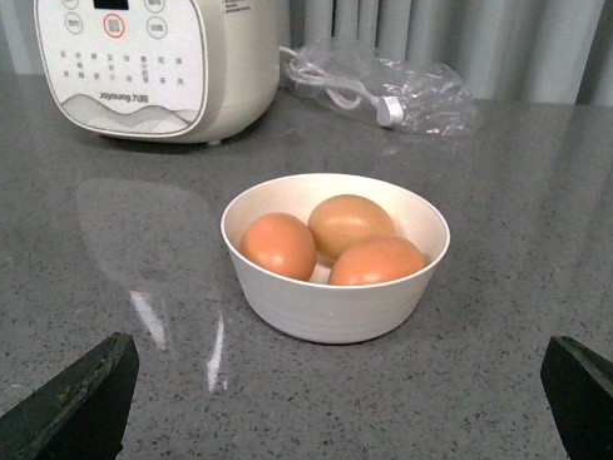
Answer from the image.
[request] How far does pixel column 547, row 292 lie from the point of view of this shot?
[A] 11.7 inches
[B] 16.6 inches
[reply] A
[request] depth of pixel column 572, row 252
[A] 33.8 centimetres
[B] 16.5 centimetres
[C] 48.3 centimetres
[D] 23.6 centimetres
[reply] A
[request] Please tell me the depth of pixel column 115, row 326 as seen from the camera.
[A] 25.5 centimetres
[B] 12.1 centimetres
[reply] A
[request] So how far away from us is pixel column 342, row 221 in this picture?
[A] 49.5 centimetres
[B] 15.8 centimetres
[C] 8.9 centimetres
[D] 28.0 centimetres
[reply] D
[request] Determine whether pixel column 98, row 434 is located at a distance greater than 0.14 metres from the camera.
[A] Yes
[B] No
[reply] B
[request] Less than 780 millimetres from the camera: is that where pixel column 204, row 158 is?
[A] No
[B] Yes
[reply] B
